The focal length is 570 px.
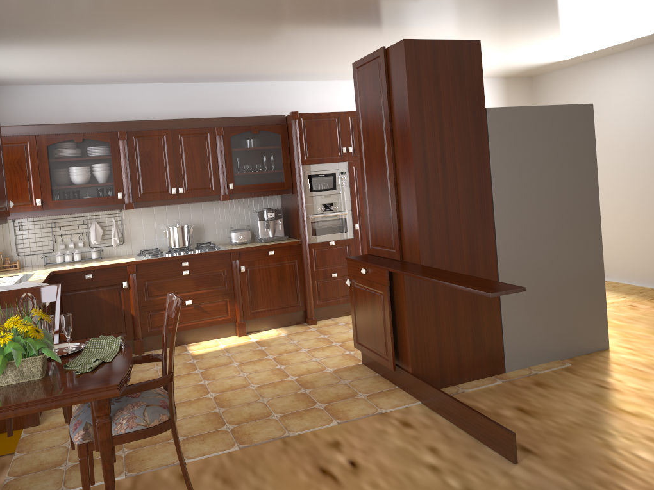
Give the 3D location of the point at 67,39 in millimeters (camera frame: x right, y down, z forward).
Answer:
(-1726, -1363, 3664)

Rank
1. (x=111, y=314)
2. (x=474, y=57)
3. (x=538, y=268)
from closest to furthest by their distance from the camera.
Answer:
1. (x=474, y=57)
2. (x=538, y=268)
3. (x=111, y=314)

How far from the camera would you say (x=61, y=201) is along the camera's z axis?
4.78 meters

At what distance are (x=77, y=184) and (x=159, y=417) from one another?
3.24 meters

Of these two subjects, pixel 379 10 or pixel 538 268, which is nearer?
pixel 379 10

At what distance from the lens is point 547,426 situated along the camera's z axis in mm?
3046

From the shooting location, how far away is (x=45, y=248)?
5186 mm

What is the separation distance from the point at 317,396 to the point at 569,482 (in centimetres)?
162

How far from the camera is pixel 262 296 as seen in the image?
536 centimetres

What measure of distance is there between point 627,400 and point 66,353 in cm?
293

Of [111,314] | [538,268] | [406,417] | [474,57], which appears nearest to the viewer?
[406,417]

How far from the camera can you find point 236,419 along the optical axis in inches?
136

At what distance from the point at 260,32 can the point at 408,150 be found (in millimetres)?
1392

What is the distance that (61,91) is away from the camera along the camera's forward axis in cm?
512

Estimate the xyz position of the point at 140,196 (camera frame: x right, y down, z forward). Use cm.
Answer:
(-166, -43, 500)

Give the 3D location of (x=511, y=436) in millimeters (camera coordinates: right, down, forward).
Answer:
(848, 878, 2689)

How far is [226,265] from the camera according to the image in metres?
5.21

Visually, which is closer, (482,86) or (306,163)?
(482,86)

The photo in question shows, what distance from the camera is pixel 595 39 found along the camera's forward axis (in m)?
5.04

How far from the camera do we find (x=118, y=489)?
9.16ft

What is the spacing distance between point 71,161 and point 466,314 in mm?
3462

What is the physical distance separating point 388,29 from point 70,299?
133 inches

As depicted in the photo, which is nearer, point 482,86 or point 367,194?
point 482,86
